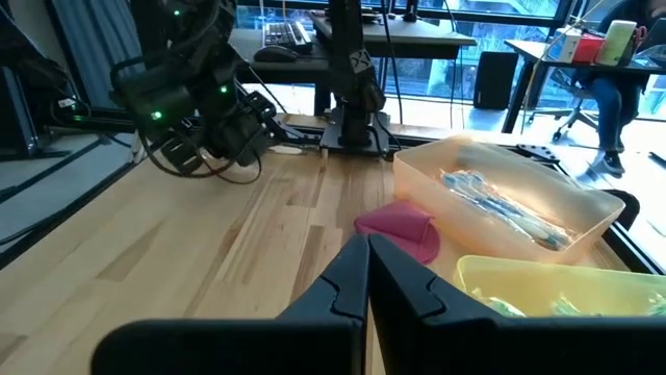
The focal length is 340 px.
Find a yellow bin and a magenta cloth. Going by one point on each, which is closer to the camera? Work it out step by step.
Yellow bin: at (607, 292), depth ≈ 32.0 cm
Magenta cloth: at (399, 222), depth ≈ 43.5 cm
Comparison: 32.0 < 43.5
Closer: yellow bin
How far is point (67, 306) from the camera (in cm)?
32.4
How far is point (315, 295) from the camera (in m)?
0.065
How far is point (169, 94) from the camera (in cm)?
39.1
